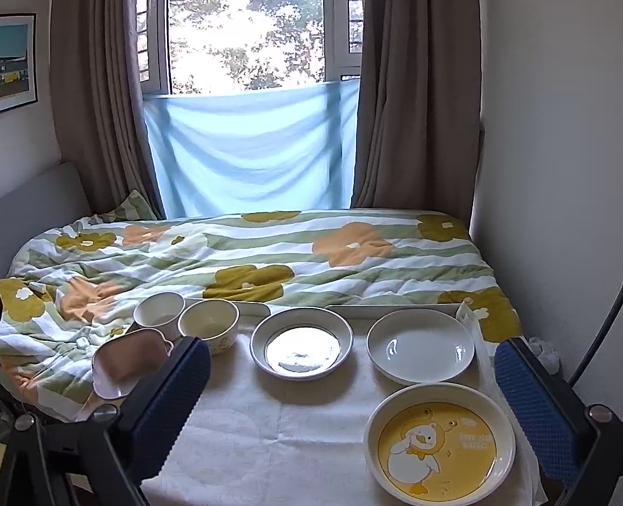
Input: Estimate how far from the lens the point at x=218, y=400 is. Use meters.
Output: 0.475 meters
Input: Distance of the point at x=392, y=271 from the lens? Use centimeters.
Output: 106.0 centimeters
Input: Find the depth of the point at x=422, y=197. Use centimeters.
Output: 148.7 centimeters
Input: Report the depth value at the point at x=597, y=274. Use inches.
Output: 23.0 inches
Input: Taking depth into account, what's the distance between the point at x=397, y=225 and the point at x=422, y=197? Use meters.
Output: 0.309 meters
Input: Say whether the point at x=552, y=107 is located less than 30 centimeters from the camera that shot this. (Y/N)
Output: N
